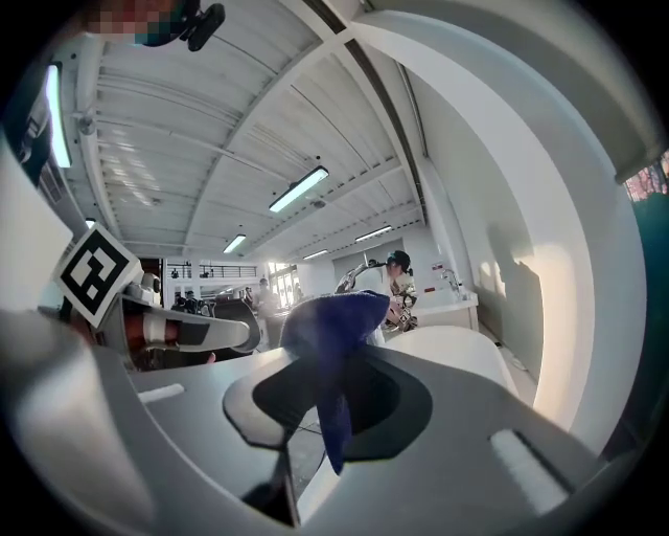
> what depth is the surface at (342, 173) at
About 2.39m
> Which lies at the greater depth: the surface at (274, 136) or the surface at (309, 151)?
The surface at (309, 151)
> Measure how much further back the surface at (305, 186) is relative to the surface at (328, 335).
About 1.98m
> If I'm looking through this camera, how far away is the surface at (368, 131)?
About 1.66m
> What's the camera's distance to the surface at (460, 330)?
About 0.80m
> Quick check: how far is the surface at (460, 330) from the surface at (342, 173)?
About 2.59m
